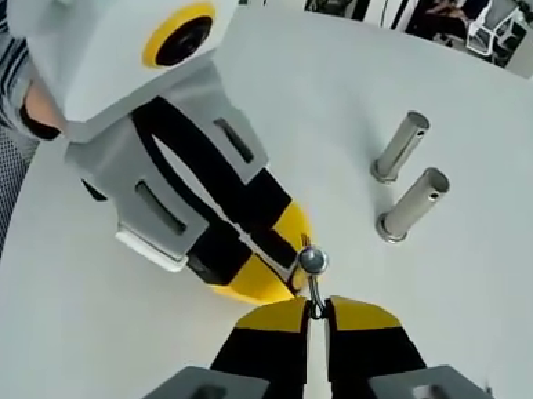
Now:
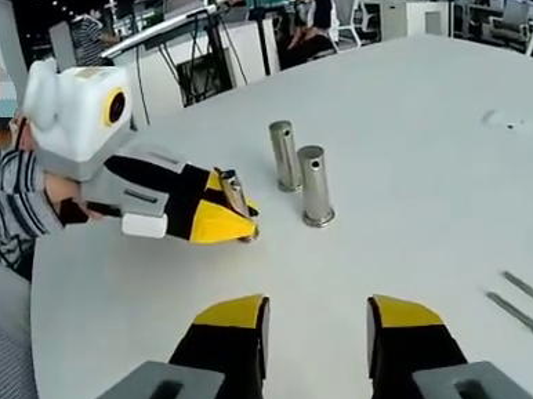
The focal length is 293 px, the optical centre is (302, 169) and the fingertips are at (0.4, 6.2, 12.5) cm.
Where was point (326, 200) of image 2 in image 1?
[410, 223]
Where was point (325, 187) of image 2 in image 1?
[421, 214]
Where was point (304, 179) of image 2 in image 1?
[411, 196]
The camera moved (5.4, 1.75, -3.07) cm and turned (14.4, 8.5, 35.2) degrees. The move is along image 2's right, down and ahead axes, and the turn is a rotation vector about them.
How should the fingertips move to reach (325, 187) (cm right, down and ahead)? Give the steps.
Match in image 1: (421, 214)
Lens distortion: too large to triangulate
Estimated depth ≈ 21.7 cm
Right of the camera = (x − centre x) × depth / focal length = (325 − 302) × 21.7 / 293 = 1.7 cm
Down from the camera = (y − centre y) × depth / focal length = (187 − 169) × 21.7 / 293 = 1.3 cm
From the fingertips = (right, down, depth) − fingertips = (1.7, 1.3, 21.7) − (0.4, 6.2, 12.5) = (1.3, -4.9, 9.2) cm
If I closed now, would that point be between the fingertips? no
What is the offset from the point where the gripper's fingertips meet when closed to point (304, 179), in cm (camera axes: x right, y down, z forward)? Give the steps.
Match in image 1: (411, 196)
Lens distortion: small
Without the rotation = (411, 196) rotated by (-14.4, -8.5, -35.2) degrees = (386, 210)
Shift in x = 386 − 304 = 82 px
Pixels from centre = 386 − 302 = 84 px
Depth = (focal length × move right − pixels from centre × move ahead) / shift = (293 × 5.4 − 84 × (-3.07)) / 82 = (1582.2 − (-257.88)) / 82 = 1840.08 / 82 = 22.4 cm
Right of the camera = (x − centre x) × depth / focal length = (304 − 302) × 22.4 / 293 = 0.2 cm
Down from the camera = (y − centre y) × depth / focal length = (179 − 169) × 22.4 / 293 = 0.8 cm
From the fingertips = (right, down, depth) − fingertips = (0.2, 0.8, 22.4) − (0.4, 6.2, 12.5) = (-0.2, -5.4, 9.9) cm
If I closed now, would that point be between the fingertips? no
